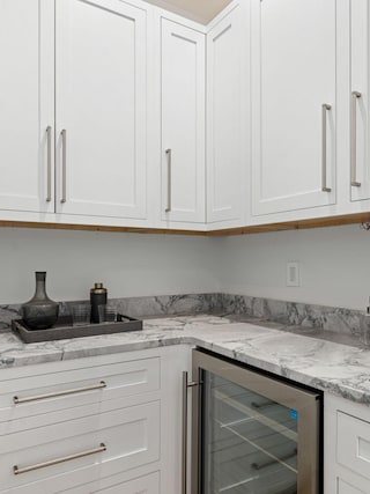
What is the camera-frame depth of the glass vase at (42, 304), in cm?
155.3
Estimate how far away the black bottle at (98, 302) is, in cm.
178.3
